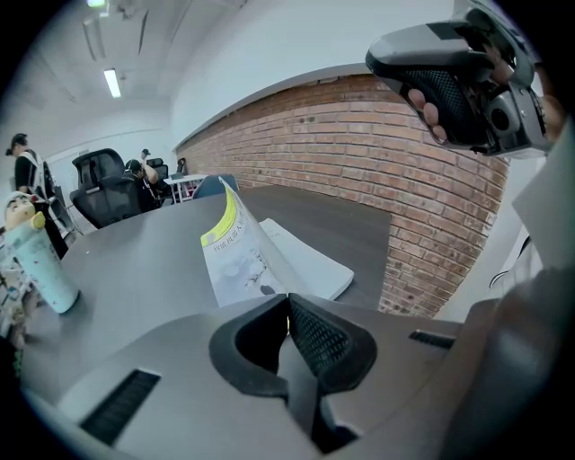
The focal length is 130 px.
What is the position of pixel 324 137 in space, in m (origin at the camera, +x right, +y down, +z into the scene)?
(0.223, -0.530, 0.703)

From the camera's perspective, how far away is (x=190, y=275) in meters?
0.207

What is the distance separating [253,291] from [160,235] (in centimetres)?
34.7

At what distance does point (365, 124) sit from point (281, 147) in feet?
1.891

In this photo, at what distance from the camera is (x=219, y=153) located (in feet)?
4.888

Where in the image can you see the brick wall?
(432, 198)

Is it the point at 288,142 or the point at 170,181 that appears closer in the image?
the point at 288,142

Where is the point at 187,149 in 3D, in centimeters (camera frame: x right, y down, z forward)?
(-214.6, -168.5, 234.7)

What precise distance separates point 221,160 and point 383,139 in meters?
1.663

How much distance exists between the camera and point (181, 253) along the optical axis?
0.257 metres

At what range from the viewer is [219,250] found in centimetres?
25.5

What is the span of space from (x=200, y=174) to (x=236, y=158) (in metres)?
1.182

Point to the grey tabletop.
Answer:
(135, 261)

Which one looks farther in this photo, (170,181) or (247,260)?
(170,181)

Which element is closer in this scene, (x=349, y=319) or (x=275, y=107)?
(x=349, y=319)

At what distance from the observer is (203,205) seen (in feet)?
1.802

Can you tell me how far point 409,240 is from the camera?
57.8cm

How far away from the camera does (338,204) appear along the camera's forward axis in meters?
0.651

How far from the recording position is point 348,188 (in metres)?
0.721
